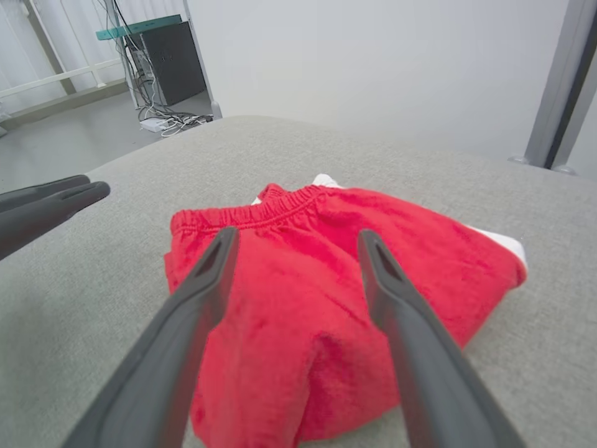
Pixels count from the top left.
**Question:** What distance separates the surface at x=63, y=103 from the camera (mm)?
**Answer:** The z-distance from the camera to the surface at x=63, y=103 is 2034 mm.

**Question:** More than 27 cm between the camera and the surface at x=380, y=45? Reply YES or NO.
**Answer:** YES

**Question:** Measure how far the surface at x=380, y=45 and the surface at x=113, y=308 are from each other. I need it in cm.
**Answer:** The estimated distance from the surface at x=113, y=308 to the surface at x=380, y=45 is 65.0 cm.

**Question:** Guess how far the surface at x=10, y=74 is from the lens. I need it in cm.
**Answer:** The surface at x=10, y=74 has a depth from the camera of 183.1 cm.

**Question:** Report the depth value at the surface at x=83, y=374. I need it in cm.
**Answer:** The estimated depth of the surface at x=83, y=374 from the camera is 17.1 cm.

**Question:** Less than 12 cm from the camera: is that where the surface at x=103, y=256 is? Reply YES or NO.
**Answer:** NO

